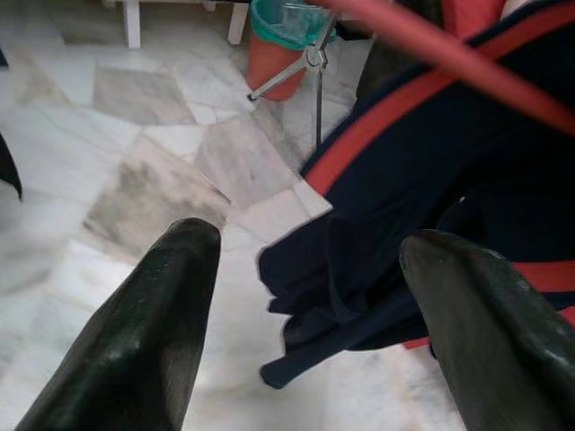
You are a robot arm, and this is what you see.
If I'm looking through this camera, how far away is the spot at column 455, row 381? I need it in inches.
2.9
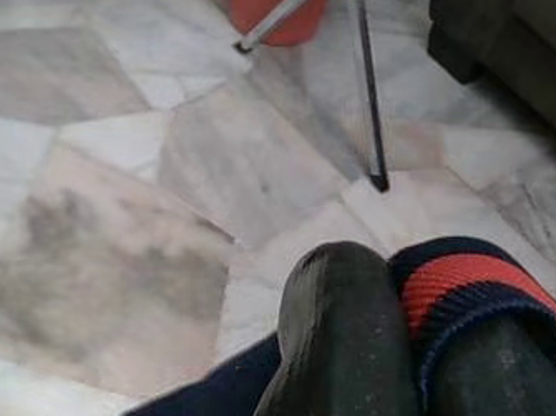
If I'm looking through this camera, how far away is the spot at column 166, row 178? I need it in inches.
42.8
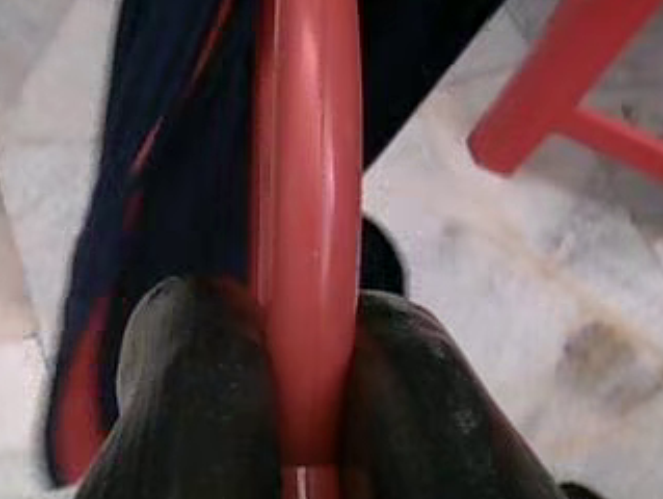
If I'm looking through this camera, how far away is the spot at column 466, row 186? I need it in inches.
37.5
